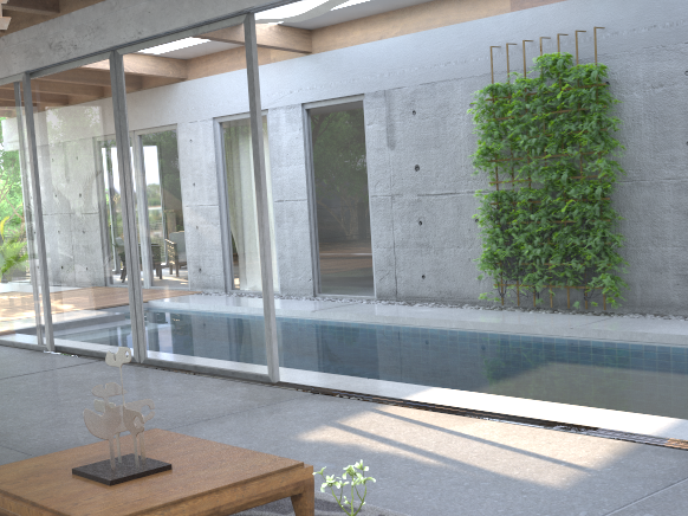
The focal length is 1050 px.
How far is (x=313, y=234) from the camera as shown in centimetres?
1354

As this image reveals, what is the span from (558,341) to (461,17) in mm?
4031

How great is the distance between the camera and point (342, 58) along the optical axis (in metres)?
12.8

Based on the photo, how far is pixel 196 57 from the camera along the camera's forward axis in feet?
26.8

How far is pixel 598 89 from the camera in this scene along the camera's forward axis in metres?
10.2

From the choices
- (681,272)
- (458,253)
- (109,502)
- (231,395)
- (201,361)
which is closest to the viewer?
(109,502)

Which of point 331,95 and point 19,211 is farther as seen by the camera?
point 331,95

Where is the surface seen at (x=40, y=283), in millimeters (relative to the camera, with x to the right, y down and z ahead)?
(-2996, 248, 10150)

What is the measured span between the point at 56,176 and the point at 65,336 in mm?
1560

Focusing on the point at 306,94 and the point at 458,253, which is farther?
the point at 306,94

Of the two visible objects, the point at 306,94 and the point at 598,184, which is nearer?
the point at 598,184

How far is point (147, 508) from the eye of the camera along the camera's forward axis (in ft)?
12.1

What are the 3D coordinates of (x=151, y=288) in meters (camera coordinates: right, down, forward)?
(-1.65, 0.26, 8.91)

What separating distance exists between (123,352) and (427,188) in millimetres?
8180

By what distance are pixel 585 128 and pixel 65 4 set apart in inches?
194

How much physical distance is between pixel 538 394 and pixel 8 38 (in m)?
6.10

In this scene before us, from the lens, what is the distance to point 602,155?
407 inches

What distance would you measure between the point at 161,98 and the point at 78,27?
1.21 meters

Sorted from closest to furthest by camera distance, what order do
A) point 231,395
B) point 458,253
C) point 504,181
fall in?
point 231,395, point 504,181, point 458,253

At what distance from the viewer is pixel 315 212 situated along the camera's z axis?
13513 mm

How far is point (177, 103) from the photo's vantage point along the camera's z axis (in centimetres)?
838

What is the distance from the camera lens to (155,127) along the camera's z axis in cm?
864

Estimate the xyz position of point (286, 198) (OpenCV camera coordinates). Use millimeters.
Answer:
(-756, -780, 13762)
